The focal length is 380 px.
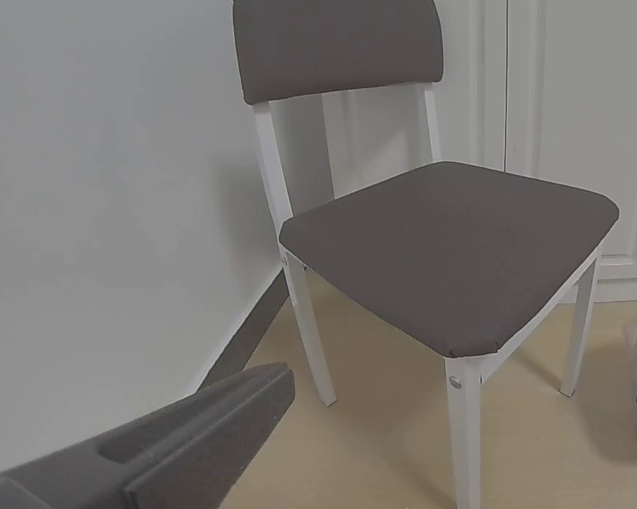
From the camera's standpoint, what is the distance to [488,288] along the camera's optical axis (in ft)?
1.16

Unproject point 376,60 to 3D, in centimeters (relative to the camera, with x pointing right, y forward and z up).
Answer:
(7.8, 56.3, 30.7)

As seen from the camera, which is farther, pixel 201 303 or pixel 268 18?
pixel 201 303

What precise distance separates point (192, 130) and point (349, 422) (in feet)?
2.12

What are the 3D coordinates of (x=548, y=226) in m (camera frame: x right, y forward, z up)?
(0.283, 0.420, 0.029)

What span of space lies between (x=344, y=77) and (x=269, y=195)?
0.21 meters

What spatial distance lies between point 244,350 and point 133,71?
2.091ft

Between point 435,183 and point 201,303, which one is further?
point 201,303

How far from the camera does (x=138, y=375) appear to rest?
667 millimetres

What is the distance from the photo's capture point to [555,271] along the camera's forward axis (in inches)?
13.82

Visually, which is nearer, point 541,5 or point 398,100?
point 541,5

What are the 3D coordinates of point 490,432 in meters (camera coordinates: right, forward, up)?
(0.297, 0.655, -0.351)

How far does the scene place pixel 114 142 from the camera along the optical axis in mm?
599

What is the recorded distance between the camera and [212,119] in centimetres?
81.2

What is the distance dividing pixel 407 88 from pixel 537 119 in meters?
0.28

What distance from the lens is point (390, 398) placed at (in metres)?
0.79

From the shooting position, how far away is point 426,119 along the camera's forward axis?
27.29 inches

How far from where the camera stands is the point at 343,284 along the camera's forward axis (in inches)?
17.15

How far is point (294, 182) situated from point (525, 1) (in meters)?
0.79

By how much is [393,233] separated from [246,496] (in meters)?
0.55

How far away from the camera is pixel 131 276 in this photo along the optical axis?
0.66 meters

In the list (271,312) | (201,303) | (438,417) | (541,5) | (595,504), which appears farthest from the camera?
(271,312)

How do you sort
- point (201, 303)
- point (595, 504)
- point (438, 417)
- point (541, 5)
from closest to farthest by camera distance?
point (595, 504) < point (541, 5) < point (438, 417) < point (201, 303)
